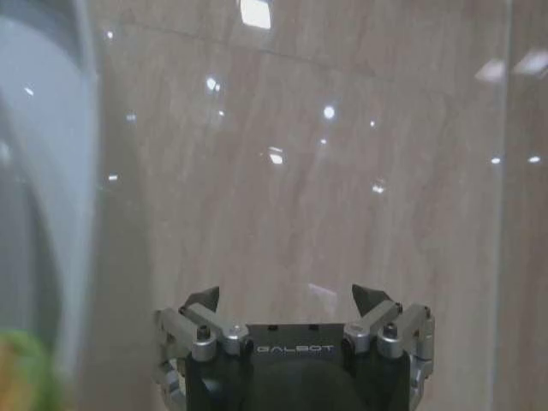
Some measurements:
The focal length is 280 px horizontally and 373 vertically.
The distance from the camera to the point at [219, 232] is 475 mm.
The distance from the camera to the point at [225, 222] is 477 mm.
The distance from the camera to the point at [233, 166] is 494 mm.
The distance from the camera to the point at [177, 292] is 461 mm.
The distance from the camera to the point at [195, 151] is 505 mm.
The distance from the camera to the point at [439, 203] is 442 mm.
